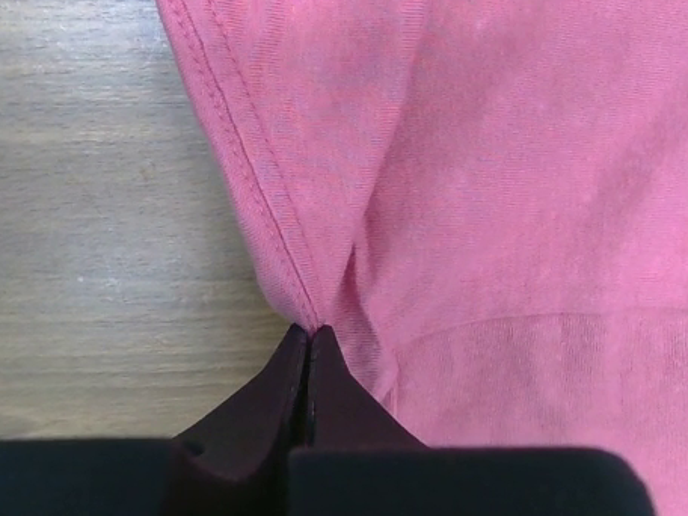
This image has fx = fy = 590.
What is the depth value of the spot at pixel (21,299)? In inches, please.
6.2 inches
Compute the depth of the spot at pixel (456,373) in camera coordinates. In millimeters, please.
176 millimeters
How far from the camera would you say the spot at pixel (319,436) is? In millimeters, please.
80 millimeters
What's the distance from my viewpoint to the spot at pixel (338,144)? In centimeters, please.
14.8 centimeters
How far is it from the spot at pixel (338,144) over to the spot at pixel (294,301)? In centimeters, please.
4.2 centimeters
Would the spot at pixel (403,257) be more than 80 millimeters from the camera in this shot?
yes
